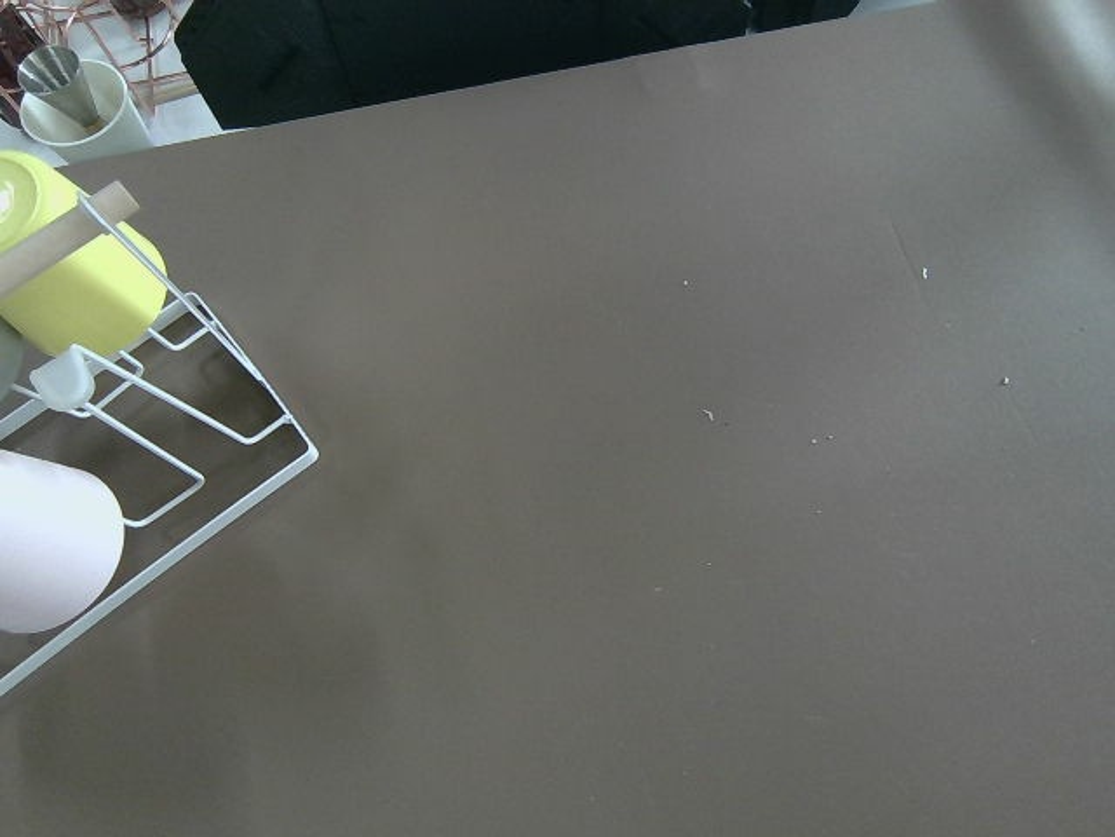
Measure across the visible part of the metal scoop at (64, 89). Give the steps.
Real size ≈ 3.3 cm
Opposite edges: (54, 107), (79, 67)
Apparent size = √((79 − 54)² + (107 − 67)²) = 47 px
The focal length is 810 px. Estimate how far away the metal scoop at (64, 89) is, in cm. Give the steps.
Distance from the camera = focal length × real size ÷ apparent size = 810 × 3.3 ÷ 47 = 56.9 cm
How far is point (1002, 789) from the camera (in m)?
0.403
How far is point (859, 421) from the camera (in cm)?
46.9
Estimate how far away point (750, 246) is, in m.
0.507
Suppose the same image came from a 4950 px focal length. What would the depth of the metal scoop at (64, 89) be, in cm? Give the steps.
Distance from the camera = focal length × real size ÷ apparent size = 4950 × 3.3 ÷ 47 = 347.6 cm
